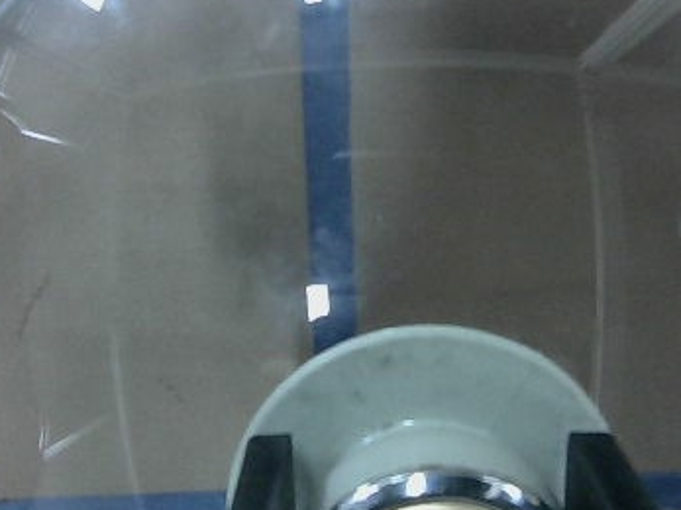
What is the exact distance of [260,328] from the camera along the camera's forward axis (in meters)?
0.214

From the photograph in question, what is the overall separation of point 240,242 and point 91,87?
4.6cm

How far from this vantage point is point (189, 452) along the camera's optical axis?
0.221 m

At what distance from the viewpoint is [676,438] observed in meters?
0.216

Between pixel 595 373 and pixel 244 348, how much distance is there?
0.270ft

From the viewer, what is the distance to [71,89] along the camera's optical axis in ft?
0.644

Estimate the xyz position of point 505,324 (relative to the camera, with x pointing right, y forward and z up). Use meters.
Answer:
(0.038, 0.211, -0.016)

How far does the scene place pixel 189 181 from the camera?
20.6 centimetres

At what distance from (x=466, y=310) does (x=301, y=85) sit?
0.208 ft

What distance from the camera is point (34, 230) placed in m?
0.206

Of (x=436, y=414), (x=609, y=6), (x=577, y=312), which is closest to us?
(x=436, y=414)

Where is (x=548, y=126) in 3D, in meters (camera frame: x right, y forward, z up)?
(0.046, 0.201, 0.028)

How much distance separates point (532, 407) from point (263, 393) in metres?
0.082

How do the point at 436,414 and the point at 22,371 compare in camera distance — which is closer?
the point at 436,414

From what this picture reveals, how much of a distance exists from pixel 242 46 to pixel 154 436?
0.094m

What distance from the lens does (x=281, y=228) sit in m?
0.208

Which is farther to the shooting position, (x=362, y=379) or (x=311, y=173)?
(x=311, y=173)

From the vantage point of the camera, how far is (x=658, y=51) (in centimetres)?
19.1

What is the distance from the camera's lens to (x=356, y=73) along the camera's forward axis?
0.649 ft

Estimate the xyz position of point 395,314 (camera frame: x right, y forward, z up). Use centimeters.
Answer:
(1.3, 21.2, -1.4)

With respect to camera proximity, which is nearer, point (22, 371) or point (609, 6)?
point (609, 6)

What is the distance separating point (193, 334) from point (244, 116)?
0.171 ft

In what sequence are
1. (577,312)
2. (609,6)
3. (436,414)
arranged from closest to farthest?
1. (436,414)
2. (609,6)
3. (577,312)
